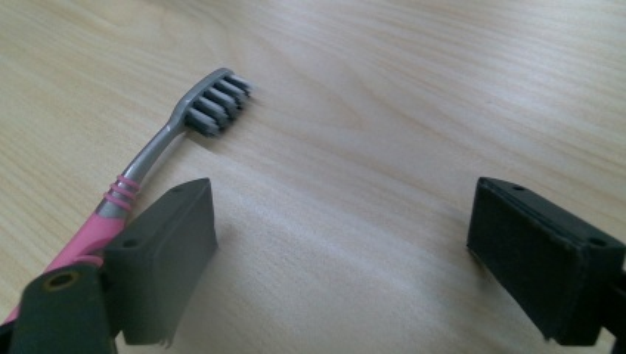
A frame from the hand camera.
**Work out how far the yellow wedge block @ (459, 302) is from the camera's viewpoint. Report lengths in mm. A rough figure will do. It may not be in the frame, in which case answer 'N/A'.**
N/A

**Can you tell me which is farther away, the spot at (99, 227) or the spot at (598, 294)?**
spot at (99, 227)

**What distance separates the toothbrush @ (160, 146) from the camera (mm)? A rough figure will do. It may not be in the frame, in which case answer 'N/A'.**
112

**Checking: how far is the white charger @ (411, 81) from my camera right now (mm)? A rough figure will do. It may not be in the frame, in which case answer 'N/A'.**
N/A

